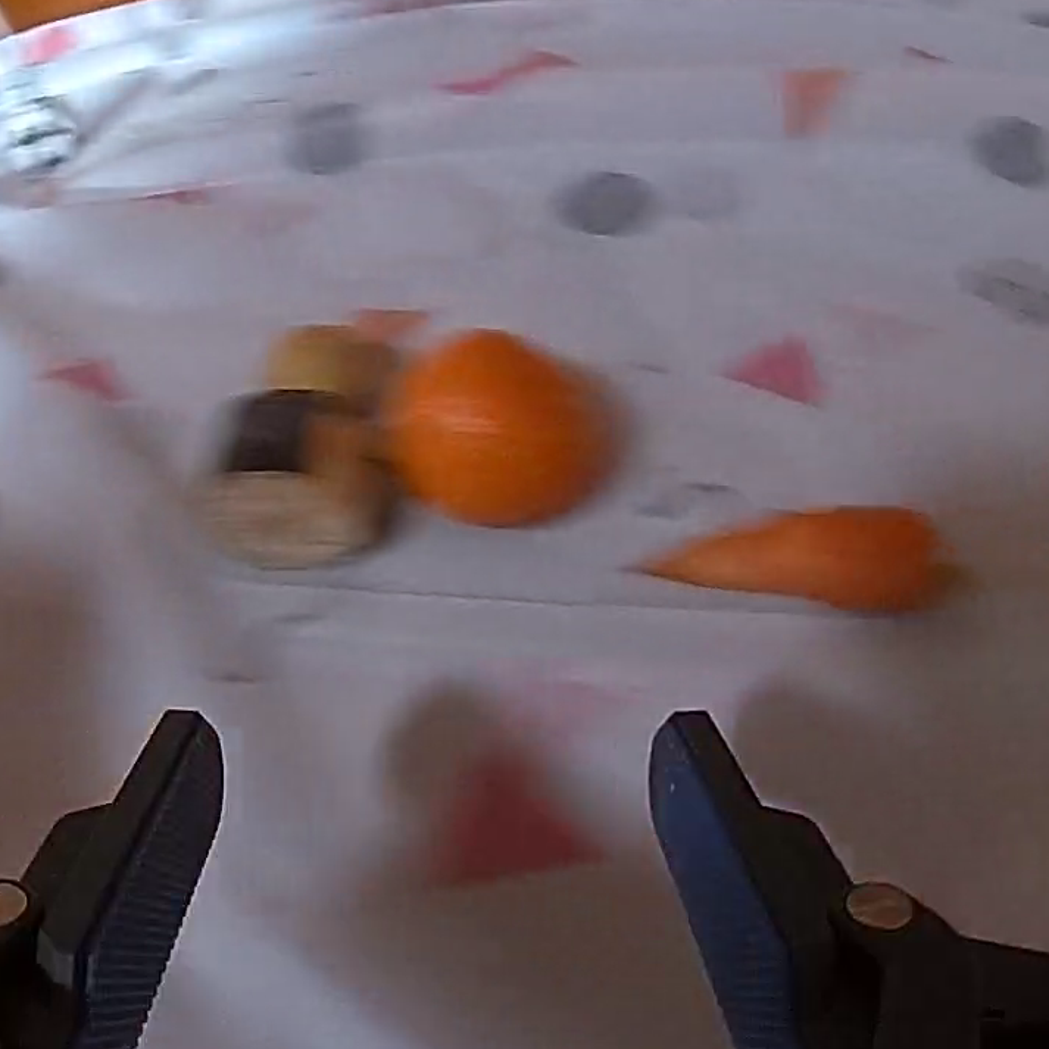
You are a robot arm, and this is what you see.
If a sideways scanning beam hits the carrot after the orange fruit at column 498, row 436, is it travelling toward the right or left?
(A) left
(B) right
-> (B) right
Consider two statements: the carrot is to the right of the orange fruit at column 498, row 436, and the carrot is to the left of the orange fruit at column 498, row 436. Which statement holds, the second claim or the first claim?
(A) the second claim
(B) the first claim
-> (B) the first claim
